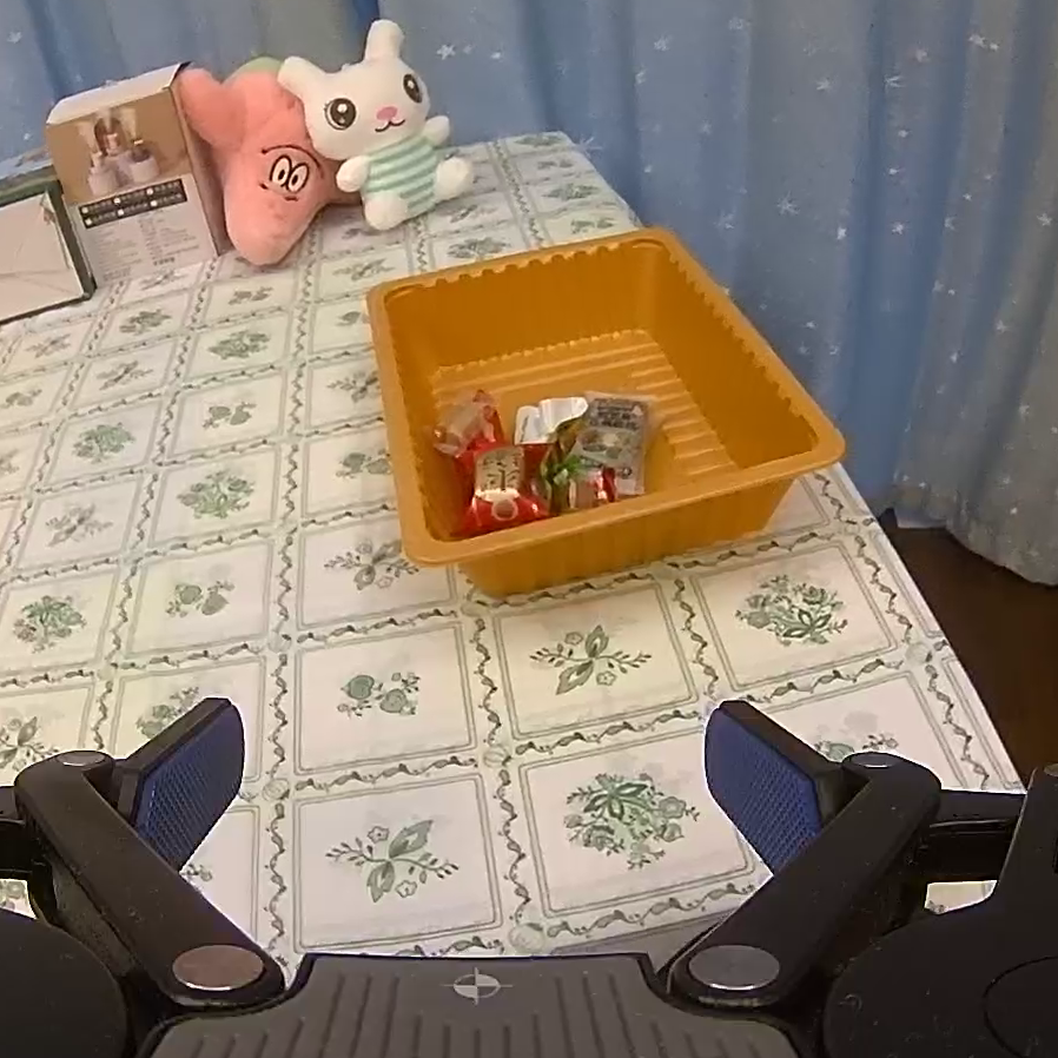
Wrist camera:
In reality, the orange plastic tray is 21.5 centimeters wide.
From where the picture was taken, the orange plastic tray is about 61.0 centimeters away.
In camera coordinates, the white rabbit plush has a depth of 73.9 centimeters.
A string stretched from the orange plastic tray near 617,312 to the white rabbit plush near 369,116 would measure 31.7 centimeters.
